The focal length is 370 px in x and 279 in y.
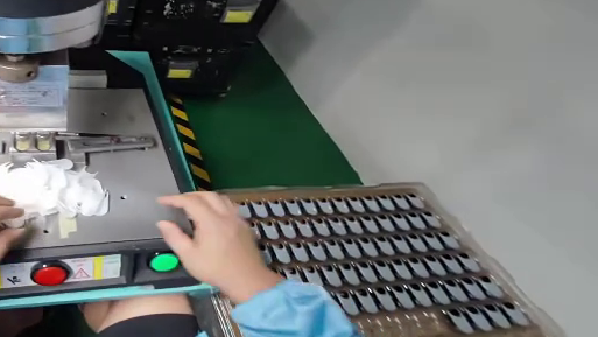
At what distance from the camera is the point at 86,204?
41.1 centimetres

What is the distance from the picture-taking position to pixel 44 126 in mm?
337

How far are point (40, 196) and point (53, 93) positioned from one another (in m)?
0.18

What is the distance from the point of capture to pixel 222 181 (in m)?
1.68

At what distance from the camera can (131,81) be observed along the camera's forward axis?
60.8cm

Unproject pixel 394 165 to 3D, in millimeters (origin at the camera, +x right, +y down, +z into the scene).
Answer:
(439, -27, 2336)

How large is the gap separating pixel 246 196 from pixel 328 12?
177.4cm

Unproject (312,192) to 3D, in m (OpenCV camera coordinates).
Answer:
(0.022, 0.064, 0.845)

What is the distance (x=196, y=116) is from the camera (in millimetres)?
1857

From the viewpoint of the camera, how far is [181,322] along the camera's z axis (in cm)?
55.7

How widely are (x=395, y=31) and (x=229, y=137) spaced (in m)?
0.90

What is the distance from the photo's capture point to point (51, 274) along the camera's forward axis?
37.6 centimetres

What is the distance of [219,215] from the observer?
414 mm

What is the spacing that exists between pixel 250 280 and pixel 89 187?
236 millimetres

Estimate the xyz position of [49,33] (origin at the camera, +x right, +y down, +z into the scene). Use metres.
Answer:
(-0.168, -0.134, 0.225)

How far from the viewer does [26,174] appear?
384mm
